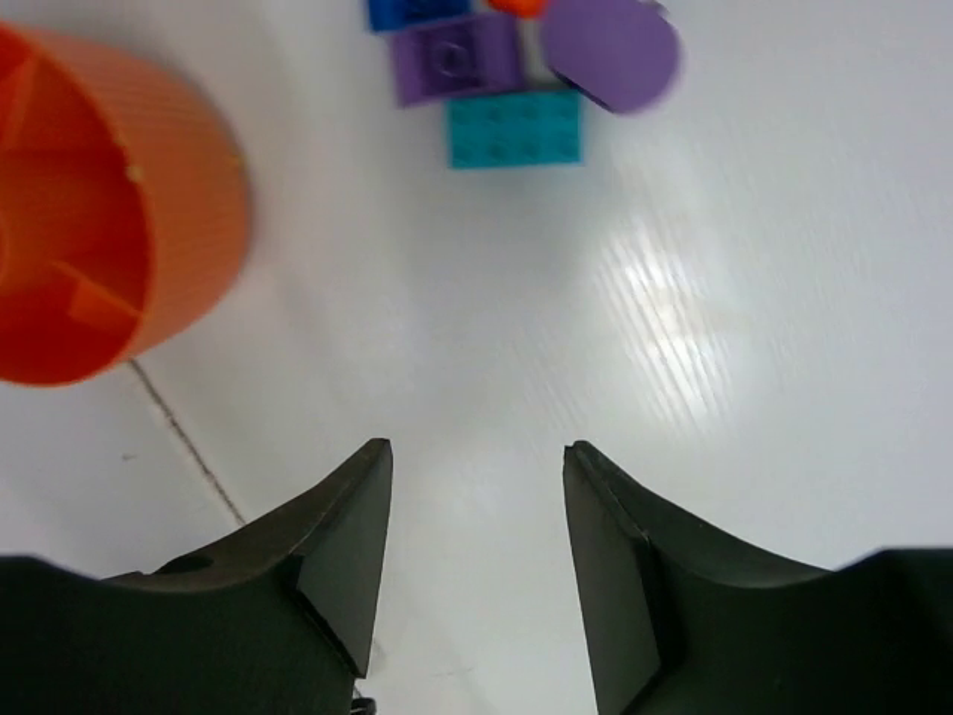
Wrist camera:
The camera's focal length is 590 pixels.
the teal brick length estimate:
6 centimeters
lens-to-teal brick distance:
27 centimeters
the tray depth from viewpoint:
24 centimeters
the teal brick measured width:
3 centimeters
